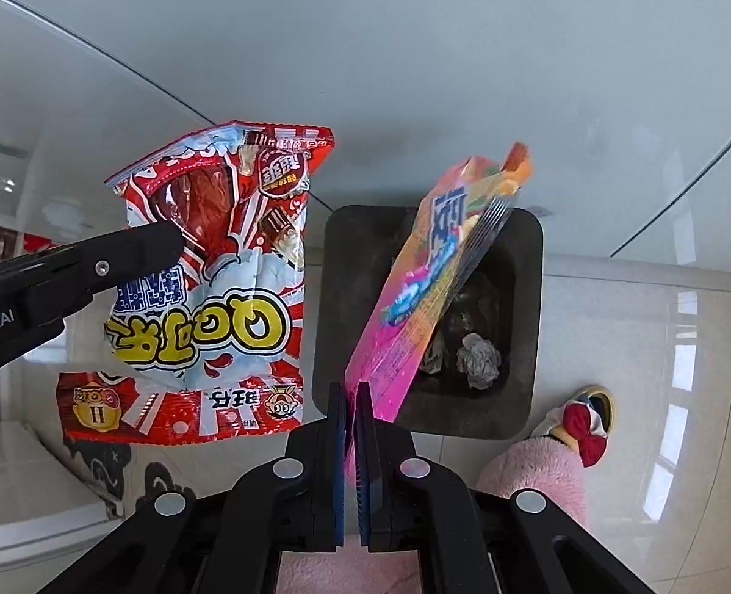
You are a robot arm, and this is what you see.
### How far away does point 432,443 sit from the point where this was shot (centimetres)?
around 60.6 centimetres

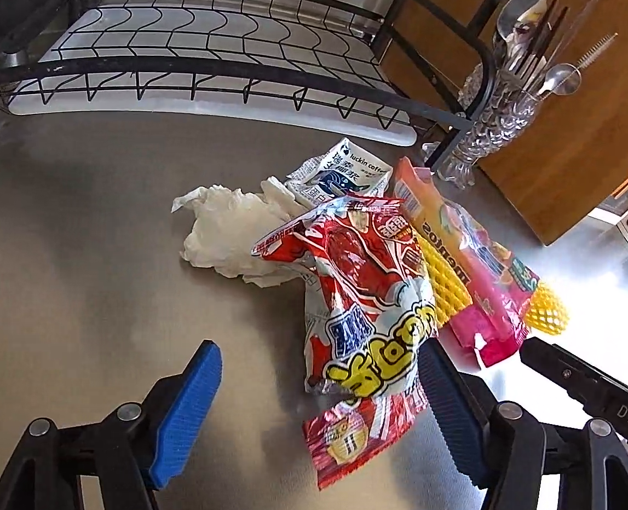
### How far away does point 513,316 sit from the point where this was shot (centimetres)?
around 19.6 centimetres

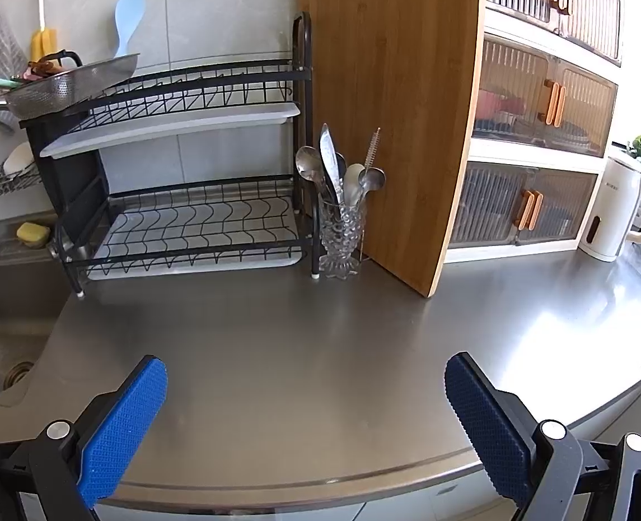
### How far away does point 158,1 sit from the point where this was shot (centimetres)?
around 44.0 centimetres

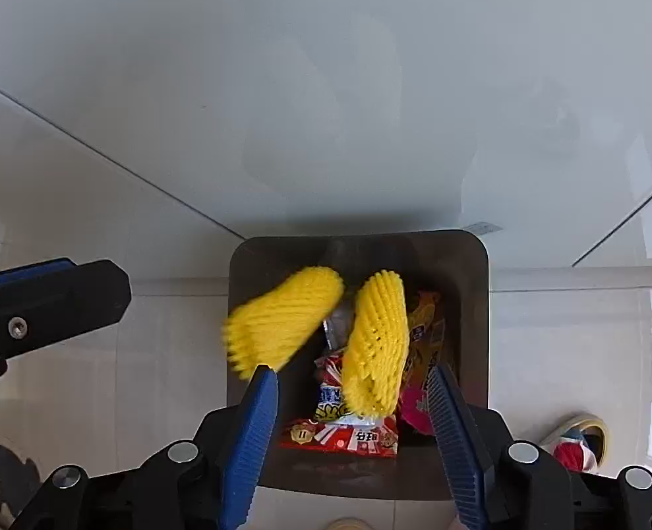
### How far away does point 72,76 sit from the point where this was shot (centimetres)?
around 14.8 centimetres

